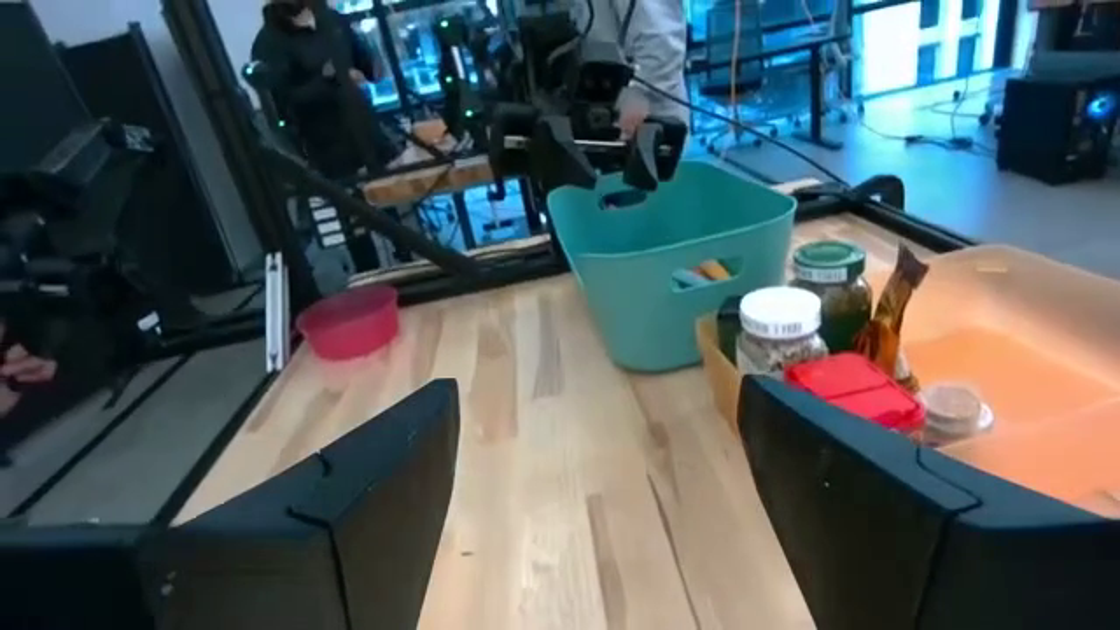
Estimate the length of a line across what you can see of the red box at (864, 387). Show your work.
Actual span ~ 6.1 cm
Edges: (810, 362), (922, 415)
Span in pixels = sqrt((922 - 810)**2 + (415 - 362)**2) = 124 px
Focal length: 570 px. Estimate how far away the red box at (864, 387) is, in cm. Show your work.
Depth = focal length * actual span / span in pixels = 570 * 6.1 / 124 = 28.0 cm
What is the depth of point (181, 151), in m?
3.574
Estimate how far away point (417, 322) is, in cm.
70.1
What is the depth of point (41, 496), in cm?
211.2
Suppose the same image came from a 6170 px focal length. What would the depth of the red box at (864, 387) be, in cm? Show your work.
Depth = focal length * actual span / span in pixels = 6170 * 6.1 / 124 = 303.5 cm
